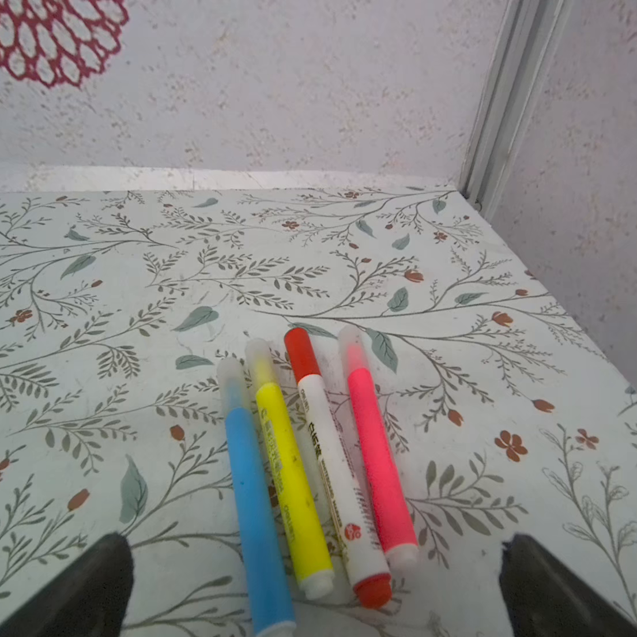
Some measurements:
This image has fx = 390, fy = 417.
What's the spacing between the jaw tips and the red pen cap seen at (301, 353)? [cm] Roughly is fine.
The red pen cap seen at (301, 353) is 14 centimeters away.
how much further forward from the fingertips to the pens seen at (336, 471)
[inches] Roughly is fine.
3 inches along the approach axis.
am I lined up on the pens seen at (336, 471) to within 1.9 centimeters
No.
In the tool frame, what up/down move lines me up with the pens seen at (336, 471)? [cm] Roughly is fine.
The up/down move of the end effector in its own frame that lines it up with the pens seen at (336, 471) is 5 centimeters down.
